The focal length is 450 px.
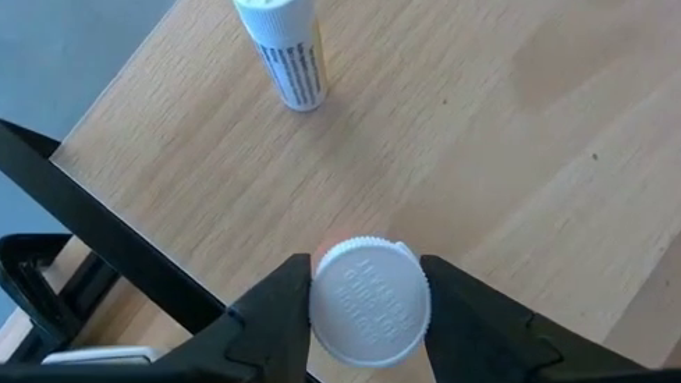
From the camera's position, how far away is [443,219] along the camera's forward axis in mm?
157

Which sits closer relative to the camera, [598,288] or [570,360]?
[570,360]

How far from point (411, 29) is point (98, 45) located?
4.351 ft

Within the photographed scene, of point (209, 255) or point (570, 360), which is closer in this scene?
point (570, 360)

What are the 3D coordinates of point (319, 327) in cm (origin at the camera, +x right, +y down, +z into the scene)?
(-0.4, 2.8, 9.1)

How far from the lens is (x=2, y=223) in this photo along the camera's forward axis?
1.189 metres

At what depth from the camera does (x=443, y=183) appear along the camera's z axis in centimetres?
15.8

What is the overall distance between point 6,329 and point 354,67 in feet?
0.987

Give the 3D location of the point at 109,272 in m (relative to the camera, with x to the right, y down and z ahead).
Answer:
(-0.157, 0.055, 0.301)

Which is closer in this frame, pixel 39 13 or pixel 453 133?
pixel 453 133

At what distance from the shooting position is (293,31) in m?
0.105

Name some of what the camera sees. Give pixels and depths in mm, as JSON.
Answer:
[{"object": "white cap", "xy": [366, 302], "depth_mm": 92}, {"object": "slim white tube bottle", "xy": [277, 21], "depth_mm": 99}]

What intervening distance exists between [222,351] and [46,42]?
4.917 ft

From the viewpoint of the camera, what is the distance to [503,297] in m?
0.082

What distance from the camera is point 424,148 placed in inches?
6.30

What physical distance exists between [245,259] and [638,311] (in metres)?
0.265

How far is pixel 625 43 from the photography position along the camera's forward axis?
0.160 meters

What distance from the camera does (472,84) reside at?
162 mm
